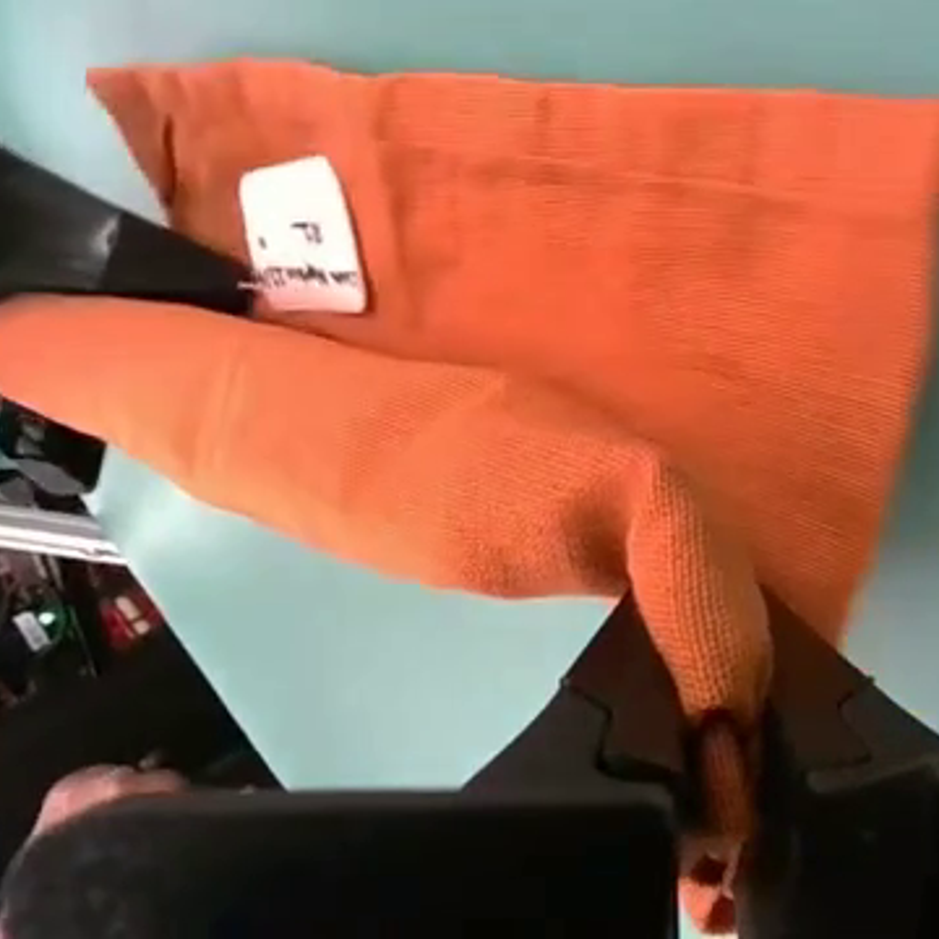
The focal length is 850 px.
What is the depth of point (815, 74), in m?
0.125
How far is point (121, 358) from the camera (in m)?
0.216
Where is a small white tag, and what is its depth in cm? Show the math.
Position in the image: (303, 238)
Edge pixels: (283, 162), (316, 312)
Apparent span = sqrt((316 - 283)^2 + (312 - 162)^2) = 154 px
Actual span: about 3.7 cm
Depth = focal length * actual span / apparent span = 850 * 3.7 / 154 = 20.4 cm
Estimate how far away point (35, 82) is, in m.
0.330
